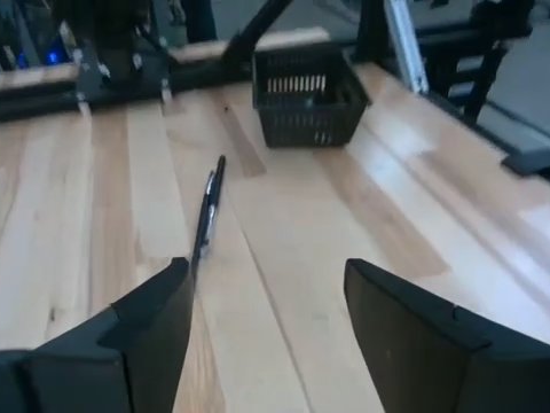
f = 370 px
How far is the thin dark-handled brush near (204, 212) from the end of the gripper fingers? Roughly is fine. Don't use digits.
twenty-two centimetres
